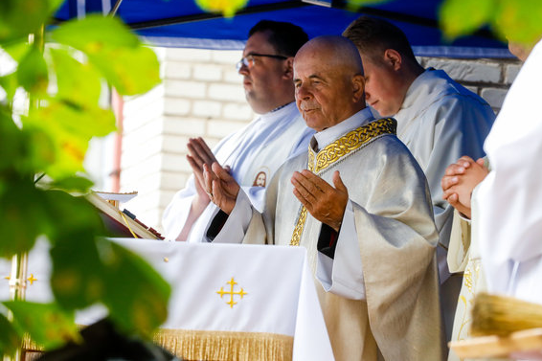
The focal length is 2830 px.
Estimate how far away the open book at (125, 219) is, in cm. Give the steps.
Opposite edges: (85, 195), (159, 239)
Real size ≈ 19.8 cm
Apparent size = √((159 − 85)² + (239 − 195)²) = 86 px
Distance from the camera = focal length × real size ÷ apparent size = 2830 × 19.8 ÷ 86 = 651.6 cm
